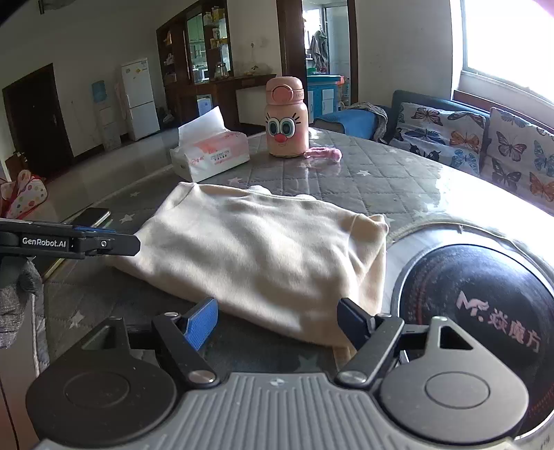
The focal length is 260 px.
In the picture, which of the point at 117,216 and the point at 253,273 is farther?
the point at 117,216

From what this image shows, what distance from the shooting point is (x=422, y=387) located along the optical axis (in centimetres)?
4.7

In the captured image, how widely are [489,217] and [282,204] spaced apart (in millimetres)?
312

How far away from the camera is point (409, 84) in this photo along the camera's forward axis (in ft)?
4.811

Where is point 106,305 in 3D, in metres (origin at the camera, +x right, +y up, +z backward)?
(-0.172, -0.066, -0.211)

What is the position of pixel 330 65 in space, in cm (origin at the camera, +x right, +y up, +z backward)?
(85.8, 282.7, -339.7)

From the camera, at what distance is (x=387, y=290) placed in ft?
0.703

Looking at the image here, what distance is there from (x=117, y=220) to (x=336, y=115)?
4.419 feet

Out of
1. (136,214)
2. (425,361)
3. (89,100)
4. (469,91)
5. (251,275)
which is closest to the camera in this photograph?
(425,361)

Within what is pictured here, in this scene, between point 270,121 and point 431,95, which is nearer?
point 270,121

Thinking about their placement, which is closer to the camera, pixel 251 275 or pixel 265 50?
pixel 251 275

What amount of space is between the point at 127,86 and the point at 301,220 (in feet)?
14.753

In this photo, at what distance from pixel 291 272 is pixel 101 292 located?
20.3 centimetres

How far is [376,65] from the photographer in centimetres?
156.4

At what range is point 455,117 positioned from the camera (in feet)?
3.886

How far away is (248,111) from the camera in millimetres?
2839

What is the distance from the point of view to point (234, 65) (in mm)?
2572

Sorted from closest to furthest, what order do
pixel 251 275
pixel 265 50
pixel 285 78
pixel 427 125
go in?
pixel 251 275, pixel 285 78, pixel 427 125, pixel 265 50

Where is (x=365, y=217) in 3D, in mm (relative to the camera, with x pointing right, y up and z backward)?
(89, 23, -249)

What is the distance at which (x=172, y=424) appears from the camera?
0.125ft

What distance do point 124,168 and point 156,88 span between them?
6.527 feet

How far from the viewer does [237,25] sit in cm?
218.5

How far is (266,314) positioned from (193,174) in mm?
296
